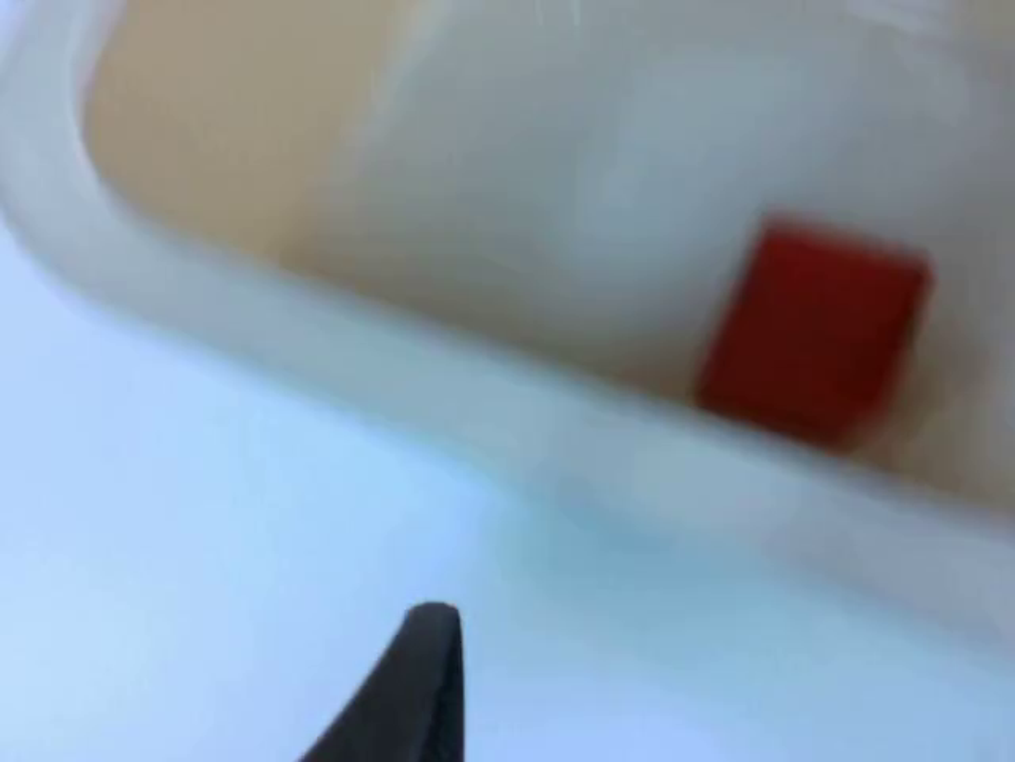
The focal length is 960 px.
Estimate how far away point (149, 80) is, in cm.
25.9
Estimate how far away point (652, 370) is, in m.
0.31
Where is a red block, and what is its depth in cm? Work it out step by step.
Pixel: (812, 332)
Opposite edges: (731, 304), (901, 364)
Span in the image = sqrt((901 - 731)**2 + (364 - 304)**2) = 180 px
Physical span ~ 5.1 cm
Distance = focal length * physical span / span in the image = 960 * 5.1 / 180 = 27.2 cm
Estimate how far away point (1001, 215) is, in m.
0.32
